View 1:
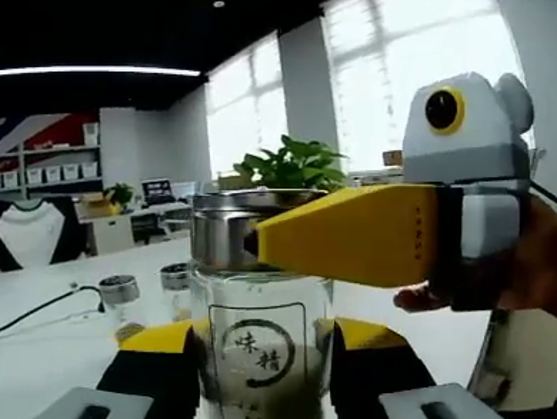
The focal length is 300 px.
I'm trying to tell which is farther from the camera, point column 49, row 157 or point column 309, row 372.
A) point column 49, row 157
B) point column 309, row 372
A)

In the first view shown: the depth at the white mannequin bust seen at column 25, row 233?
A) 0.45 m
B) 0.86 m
B)

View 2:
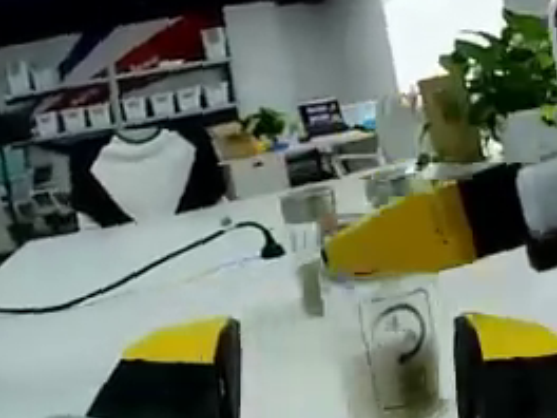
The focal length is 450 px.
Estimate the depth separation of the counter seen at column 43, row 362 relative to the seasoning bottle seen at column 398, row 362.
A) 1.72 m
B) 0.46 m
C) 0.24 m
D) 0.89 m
C)

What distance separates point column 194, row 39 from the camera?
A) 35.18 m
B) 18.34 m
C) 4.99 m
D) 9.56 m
C)

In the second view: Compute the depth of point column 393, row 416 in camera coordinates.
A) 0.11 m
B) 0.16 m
B)

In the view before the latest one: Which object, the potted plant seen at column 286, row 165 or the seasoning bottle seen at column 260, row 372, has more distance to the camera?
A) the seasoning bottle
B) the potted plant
B)

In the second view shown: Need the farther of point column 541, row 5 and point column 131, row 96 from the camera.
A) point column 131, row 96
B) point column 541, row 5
A)

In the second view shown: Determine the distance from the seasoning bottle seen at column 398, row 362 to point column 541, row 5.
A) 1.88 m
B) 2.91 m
B)

